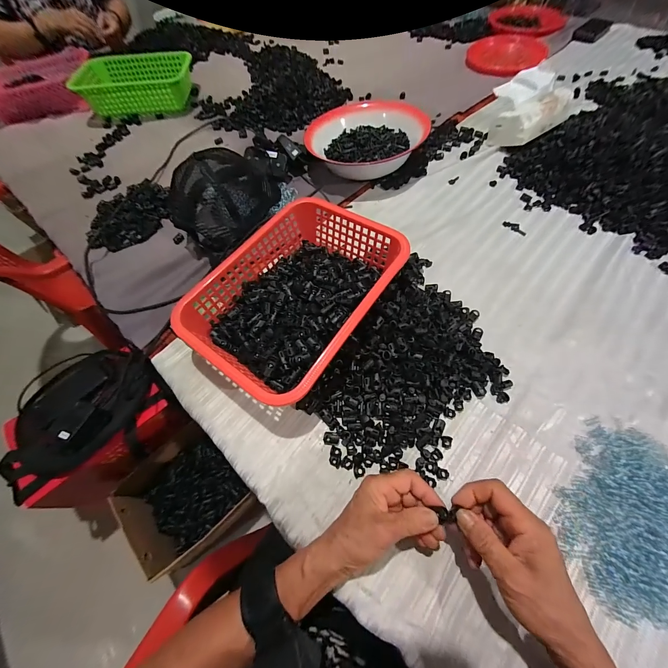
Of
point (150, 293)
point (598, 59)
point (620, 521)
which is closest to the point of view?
point (620, 521)

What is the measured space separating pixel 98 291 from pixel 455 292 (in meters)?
0.609

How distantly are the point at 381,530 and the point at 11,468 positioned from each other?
72.0cm

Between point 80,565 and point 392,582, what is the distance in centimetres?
90.8

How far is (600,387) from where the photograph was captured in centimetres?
37.9

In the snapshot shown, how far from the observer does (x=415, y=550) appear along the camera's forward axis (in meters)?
0.310

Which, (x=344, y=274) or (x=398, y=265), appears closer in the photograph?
(x=398, y=265)

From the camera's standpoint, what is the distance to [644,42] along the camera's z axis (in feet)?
2.811

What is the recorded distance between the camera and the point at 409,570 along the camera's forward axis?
30.2 centimetres

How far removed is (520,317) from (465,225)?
20.9cm

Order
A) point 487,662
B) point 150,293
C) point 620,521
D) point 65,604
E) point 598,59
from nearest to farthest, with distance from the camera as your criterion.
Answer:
1. point 487,662
2. point 620,521
3. point 150,293
4. point 65,604
5. point 598,59

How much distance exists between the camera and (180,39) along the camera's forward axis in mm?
950

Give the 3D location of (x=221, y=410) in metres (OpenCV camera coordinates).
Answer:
(-0.153, 0.104, 0.396)

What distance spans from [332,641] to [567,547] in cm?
26.4

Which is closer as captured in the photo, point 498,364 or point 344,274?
point 498,364

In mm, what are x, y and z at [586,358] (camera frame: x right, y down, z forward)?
(351, 34, 404)

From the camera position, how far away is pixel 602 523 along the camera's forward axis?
12.18 inches

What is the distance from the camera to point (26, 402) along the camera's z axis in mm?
609

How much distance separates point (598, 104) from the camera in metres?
0.703

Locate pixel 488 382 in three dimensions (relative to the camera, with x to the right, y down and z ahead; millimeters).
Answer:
(209, 66, 393)

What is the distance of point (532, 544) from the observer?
231mm

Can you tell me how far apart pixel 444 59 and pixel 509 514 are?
1.245 meters

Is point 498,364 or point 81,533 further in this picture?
point 81,533
